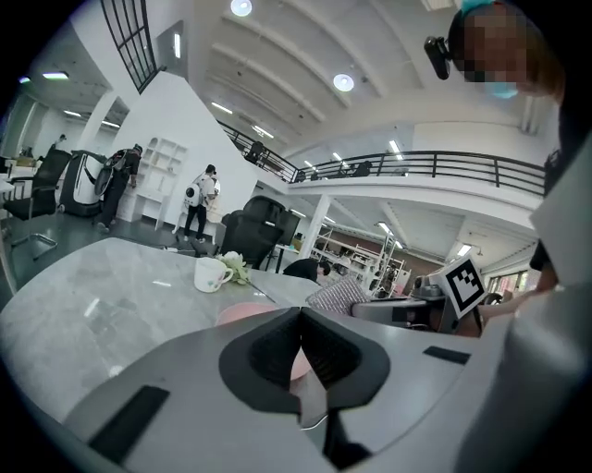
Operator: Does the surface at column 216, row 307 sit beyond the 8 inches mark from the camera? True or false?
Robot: True
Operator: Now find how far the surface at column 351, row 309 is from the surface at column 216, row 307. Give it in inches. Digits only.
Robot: 14.6
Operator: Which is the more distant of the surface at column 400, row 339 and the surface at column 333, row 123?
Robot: surface at column 333, row 123
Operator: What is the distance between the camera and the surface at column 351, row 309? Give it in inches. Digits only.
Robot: 7.5
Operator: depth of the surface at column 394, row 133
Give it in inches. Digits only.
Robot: 113.4
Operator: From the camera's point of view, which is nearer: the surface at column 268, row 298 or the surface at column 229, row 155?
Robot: surface at column 268, row 298
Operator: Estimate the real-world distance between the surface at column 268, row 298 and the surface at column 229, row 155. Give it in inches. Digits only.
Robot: 150.7
